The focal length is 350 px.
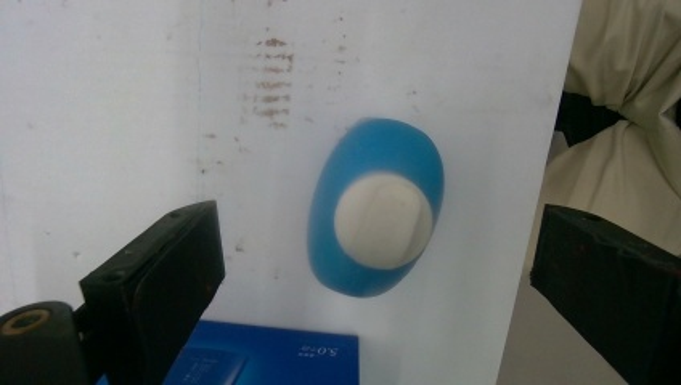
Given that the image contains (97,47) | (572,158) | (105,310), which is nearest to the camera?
(105,310)

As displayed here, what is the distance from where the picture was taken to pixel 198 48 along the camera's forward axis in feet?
0.953

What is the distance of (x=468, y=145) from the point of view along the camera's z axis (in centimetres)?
31.5

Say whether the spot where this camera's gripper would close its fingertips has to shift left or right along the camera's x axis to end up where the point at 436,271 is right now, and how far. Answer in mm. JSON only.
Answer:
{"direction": "right", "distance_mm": 80}

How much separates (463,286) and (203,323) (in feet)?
0.813

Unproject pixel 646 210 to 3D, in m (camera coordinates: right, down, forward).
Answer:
(0.349, 0.020, 0.395)

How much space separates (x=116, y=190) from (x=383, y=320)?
0.271m

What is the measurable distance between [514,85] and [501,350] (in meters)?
0.249

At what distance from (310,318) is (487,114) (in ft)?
0.815

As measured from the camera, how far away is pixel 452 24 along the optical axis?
29.9 cm

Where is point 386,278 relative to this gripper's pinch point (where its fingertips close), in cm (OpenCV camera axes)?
(0.8, 2.6, 2.2)

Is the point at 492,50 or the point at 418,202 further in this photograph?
the point at 492,50

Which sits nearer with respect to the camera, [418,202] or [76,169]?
[418,202]

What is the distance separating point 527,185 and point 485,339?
15.3cm

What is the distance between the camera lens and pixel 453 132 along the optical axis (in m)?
0.313

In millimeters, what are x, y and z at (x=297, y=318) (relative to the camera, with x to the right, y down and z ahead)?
(-41, 119, 330)

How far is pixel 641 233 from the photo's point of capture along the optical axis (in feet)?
1.304

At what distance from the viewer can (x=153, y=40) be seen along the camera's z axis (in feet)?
0.947

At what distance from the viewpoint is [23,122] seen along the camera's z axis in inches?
11.79

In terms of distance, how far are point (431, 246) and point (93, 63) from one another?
0.334 metres

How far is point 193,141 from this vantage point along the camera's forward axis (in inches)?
11.89

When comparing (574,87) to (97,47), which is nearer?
(97,47)

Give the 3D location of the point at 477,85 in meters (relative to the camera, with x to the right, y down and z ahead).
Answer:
(0.121, -0.095, 0.307)

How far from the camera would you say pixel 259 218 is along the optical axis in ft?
1.030

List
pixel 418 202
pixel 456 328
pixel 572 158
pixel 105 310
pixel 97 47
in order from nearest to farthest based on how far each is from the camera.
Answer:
pixel 105 310 → pixel 418 202 → pixel 97 47 → pixel 456 328 → pixel 572 158

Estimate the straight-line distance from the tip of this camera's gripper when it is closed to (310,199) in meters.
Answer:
0.204

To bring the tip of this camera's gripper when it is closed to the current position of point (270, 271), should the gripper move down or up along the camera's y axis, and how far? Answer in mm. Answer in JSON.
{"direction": "down", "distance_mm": 65}
